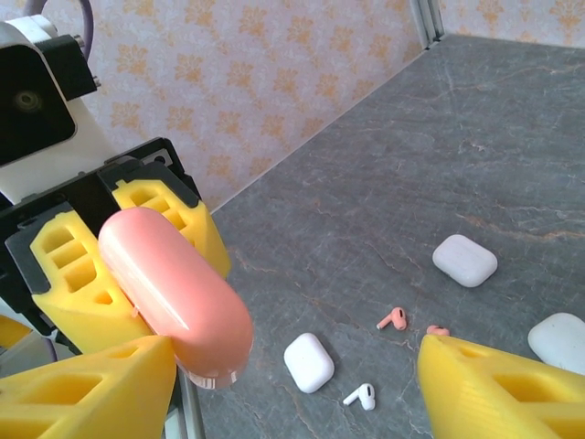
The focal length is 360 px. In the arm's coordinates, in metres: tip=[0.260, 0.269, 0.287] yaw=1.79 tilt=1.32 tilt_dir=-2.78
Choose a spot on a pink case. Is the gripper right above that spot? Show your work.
Pink case: at (179, 294)
Where the gripper would land: below the picture
Error right in the picture: about -0.022 m
Error up in the picture: about 0.009 m
Picture right, in the arm's axes = (cos(yaw), sin(yaw)) = (cos(1.79), sin(1.79)) = (-0.217, 0.976)
Picture up, in the arm's axes = (-sin(yaw), cos(yaw)) = (-0.976, -0.217)
Move = error right * picture right + error up * picture up = -0.022 * (-0.217, 0.976) + 0.009 * (-0.976, -0.217) = (-0.004, -0.023) m
Goal = tip + move = (0.260, 0.269) + (-0.004, -0.023) = (0.256, 0.246) m
Length of the move = sqrt((-0.004)^2 + (-0.023)^2) = 0.023 m
Lined up (within 0.02 m)? 0.023 >= 0.02, so no
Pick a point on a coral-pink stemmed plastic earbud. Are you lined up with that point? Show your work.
Coral-pink stemmed plastic earbud: at (397, 315)
Where the gripper would land: below the picture
Error right in the picture: about -0.017 m
Error up in the picture: about 0.155 m
Picture right, in the arm's axes = (cos(yaw), sin(yaw)) = (cos(1.79), sin(1.79)) = (-0.217, 0.976)
Picture up, in the arm's axes = (-sin(yaw), cos(yaw)) = (-0.976, -0.217)
Move = error right * picture right + error up * picture up = -0.017 * (-0.217, 0.976) + 0.155 * (-0.976, -0.217) = (-0.148, -0.050) m
Goal = tip + move = (0.260, 0.269) + (-0.148, -0.050) = (0.112, 0.219) m
Length of the move = sqrt((-0.148)^2 + (-0.050)^2) = 0.156 m
Lined up (within 0.02 m)? 0.156 >= 0.02, so no
